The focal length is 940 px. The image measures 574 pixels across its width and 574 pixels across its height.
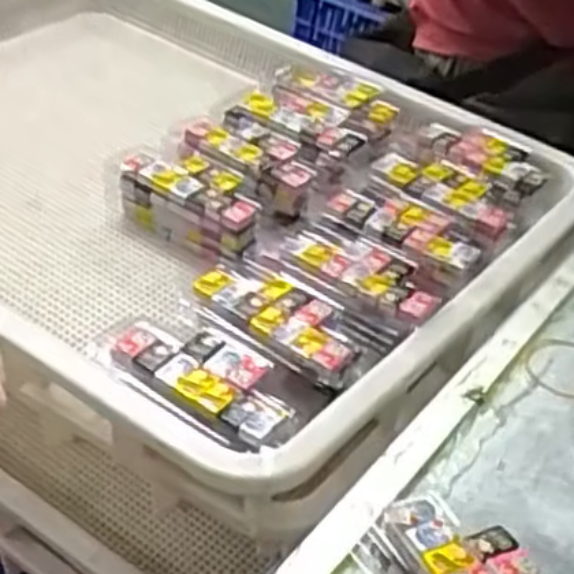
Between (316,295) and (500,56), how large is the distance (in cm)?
46.7

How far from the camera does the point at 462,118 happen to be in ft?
2.949

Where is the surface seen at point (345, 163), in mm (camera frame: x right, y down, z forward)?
(49, -104, 824)

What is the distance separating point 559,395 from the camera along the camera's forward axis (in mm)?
644

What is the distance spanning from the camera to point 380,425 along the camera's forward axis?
649mm

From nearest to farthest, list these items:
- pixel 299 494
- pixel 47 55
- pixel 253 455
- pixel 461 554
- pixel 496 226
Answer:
1. pixel 461 554
2. pixel 253 455
3. pixel 299 494
4. pixel 496 226
5. pixel 47 55

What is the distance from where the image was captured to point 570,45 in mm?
967

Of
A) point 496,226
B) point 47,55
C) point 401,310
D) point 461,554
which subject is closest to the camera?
point 461,554

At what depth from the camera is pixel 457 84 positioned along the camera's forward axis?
1.065 metres

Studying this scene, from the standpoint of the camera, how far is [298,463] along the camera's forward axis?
55.0cm

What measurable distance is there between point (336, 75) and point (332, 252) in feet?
0.960

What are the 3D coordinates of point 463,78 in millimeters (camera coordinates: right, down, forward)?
(189, -221, 1055)

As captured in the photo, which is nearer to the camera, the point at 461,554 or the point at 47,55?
the point at 461,554

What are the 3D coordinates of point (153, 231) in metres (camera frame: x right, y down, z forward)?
(-0.110, -0.045, 0.778)

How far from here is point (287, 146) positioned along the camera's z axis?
0.827m

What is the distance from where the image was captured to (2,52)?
103.1cm

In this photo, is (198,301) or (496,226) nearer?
(198,301)

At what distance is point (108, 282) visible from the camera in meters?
0.714

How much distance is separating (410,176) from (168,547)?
0.363 m

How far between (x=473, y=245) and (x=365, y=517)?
287 millimetres

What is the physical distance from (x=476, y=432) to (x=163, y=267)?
0.892 feet

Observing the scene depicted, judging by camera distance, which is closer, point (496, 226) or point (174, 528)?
point (174, 528)

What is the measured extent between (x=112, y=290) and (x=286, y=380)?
169mm
